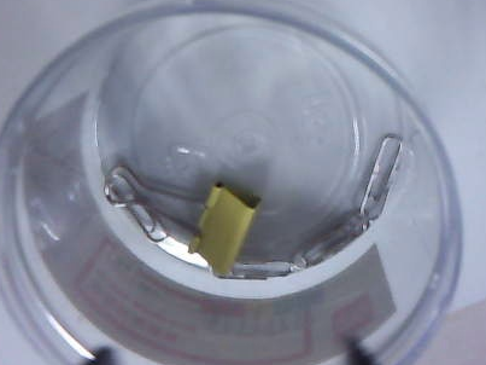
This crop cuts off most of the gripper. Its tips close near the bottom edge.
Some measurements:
Q: Determine whether the gripper is lined up with the yellow clip to a tolerance of 5 cm. Yes or no?
A: Yes
Q: What's the approach distance from the fingertips to the yellow clip? Give it in cm. Roughly is fine.
A: 7
